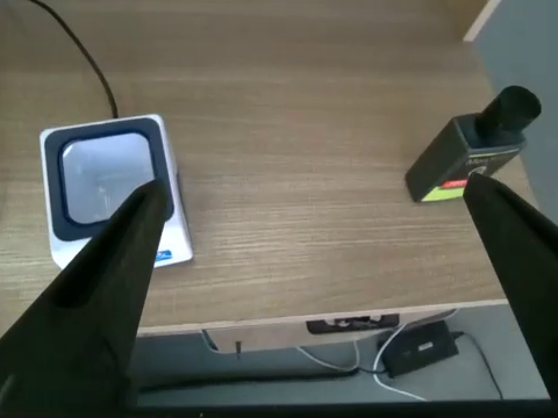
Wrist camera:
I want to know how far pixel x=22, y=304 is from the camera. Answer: ~307mm
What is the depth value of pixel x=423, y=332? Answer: ~1001mm
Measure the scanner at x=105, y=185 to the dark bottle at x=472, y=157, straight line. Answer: ~294mm
